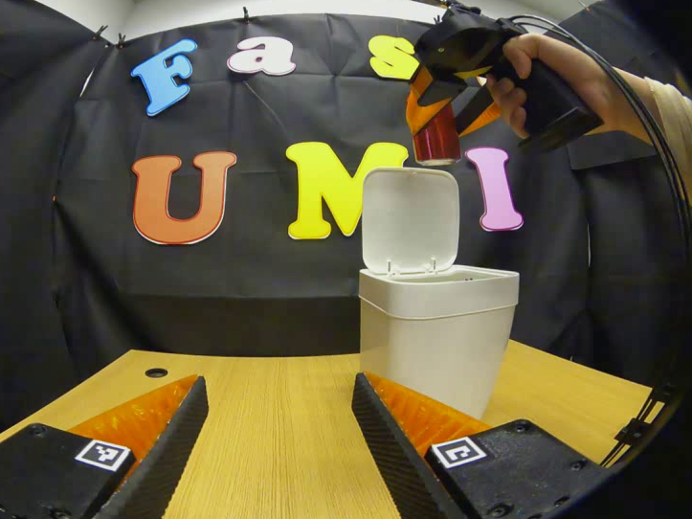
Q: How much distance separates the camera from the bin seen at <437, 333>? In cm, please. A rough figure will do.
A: 31
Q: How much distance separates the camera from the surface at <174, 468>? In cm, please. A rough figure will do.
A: 7
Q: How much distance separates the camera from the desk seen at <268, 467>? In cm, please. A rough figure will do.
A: 29
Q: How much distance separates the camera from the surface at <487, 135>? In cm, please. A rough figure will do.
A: 84
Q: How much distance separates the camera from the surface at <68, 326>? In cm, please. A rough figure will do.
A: 56
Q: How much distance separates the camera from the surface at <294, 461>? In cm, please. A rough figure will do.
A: 31
